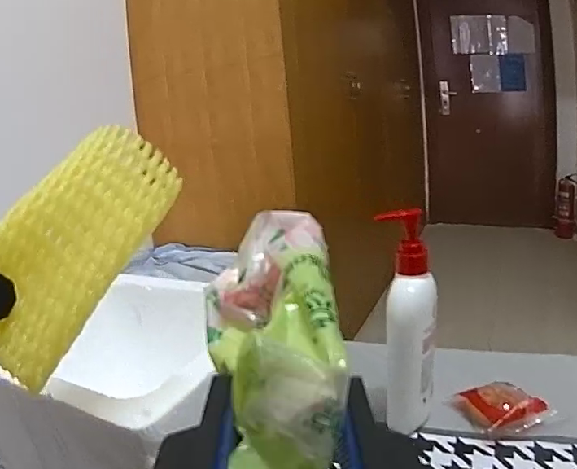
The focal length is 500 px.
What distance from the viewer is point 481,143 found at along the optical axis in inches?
141.91

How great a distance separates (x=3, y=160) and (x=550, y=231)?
11.713ft

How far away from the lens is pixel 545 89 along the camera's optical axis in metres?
3.29

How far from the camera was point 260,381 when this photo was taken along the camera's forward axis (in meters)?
0.10

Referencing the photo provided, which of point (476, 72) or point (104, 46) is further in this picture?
point (476, 72)

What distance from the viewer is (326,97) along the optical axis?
1.78 metres

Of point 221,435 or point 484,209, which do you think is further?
point 484,209

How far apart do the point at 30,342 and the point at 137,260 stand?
161.0 centimetres

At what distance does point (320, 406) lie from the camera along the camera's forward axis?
96mm

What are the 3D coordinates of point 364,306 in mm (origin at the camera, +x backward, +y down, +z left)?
(-2324, 339, -358)

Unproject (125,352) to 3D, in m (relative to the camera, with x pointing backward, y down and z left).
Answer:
(-0.409, 0.101, 0.142)

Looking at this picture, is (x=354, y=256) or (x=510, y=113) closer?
(x=354, y=256)

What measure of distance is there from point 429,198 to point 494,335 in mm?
1980

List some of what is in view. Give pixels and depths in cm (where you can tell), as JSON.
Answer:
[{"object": "net", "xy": [78, 252]}, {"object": "box", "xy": [137, 352], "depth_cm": 41.3}, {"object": "white pump bottle", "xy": [411, 327], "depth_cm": 39.3}, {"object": "red packet", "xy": [500, 404], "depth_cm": 40.5}]

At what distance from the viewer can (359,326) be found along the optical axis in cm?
227.6

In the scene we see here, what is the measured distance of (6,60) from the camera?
1176 millimetres

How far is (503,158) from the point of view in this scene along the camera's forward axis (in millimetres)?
3564

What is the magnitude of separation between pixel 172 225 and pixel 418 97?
2520 mm
